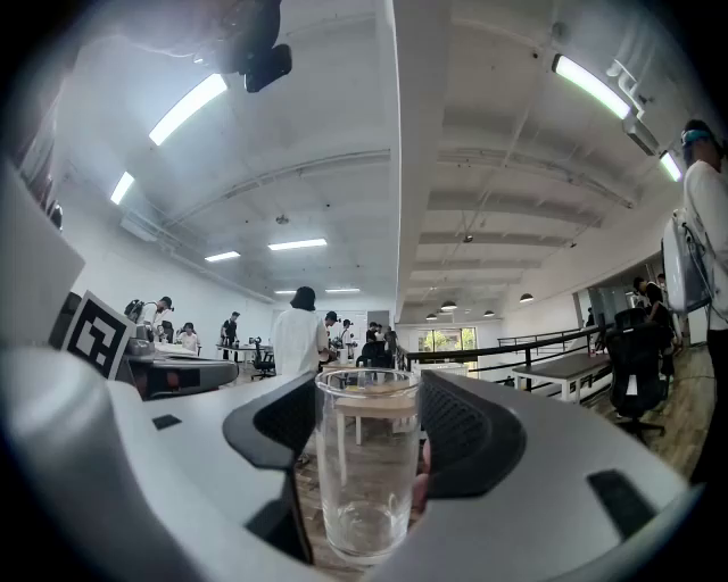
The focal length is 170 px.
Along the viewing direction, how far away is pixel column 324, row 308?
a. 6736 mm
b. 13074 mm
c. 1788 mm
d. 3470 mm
a
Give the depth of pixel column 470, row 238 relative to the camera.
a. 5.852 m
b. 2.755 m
b
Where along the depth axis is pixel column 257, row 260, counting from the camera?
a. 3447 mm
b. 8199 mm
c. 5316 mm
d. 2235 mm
c
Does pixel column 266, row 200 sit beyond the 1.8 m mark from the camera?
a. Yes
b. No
a
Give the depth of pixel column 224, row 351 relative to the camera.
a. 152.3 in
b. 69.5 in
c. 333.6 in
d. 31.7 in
a
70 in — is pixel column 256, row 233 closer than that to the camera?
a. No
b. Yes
a
